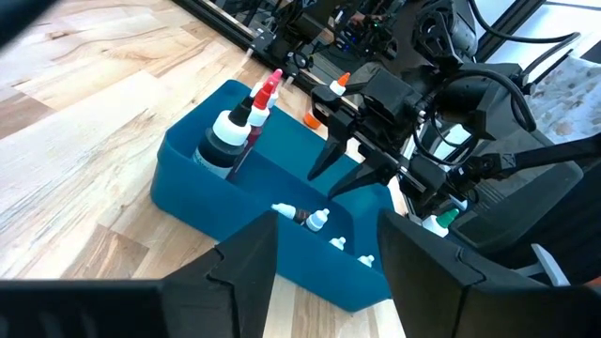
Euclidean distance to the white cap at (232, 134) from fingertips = 15 cm
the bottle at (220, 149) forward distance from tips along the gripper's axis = 13 cm
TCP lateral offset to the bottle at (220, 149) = left by 8 cm
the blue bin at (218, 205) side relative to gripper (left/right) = left
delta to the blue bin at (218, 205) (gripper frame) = left by 8 cm, down by 5 cm and forward by 13 cm
